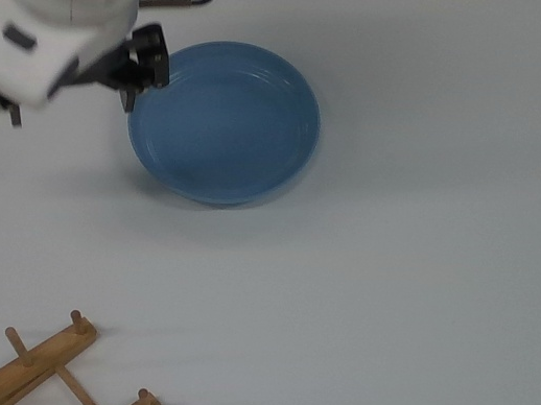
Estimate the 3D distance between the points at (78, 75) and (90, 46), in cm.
6.8
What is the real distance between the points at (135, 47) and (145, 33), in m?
0.01
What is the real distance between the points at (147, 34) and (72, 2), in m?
0.16
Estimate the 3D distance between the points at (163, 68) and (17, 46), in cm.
17.1
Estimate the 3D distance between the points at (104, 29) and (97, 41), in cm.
0.9
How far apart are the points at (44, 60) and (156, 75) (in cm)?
17.2
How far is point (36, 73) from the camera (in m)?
0.58
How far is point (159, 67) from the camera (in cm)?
72.9
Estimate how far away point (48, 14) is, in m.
0.57
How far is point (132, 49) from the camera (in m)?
0.70
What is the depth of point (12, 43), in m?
0.58
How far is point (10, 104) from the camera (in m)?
0.73
